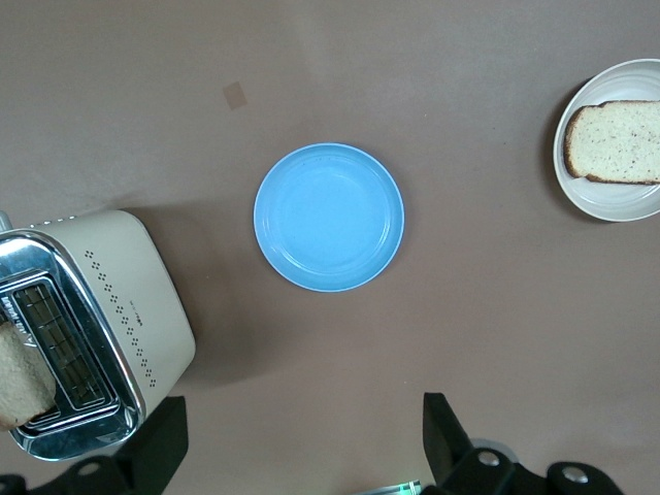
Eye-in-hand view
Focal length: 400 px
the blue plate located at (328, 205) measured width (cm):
19.9
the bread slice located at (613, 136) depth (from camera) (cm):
50.6
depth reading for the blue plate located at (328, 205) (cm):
53.8
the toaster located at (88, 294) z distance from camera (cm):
39.3
